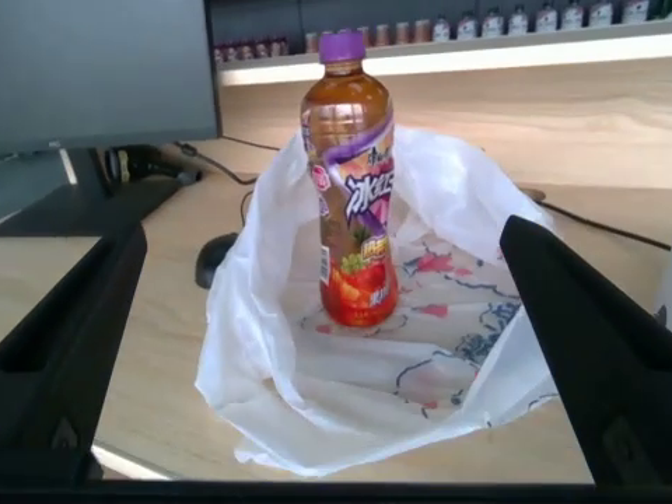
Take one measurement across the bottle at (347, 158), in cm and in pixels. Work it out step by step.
Real size ≈ 21.4 cm
Opposite edges: (344, 34), (352, 325)
Size in the image = √((352 − 344)² + (325 − 34)²) = 291 px
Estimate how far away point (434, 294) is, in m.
0.404
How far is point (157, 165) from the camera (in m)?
0.782
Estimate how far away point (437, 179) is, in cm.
44.6
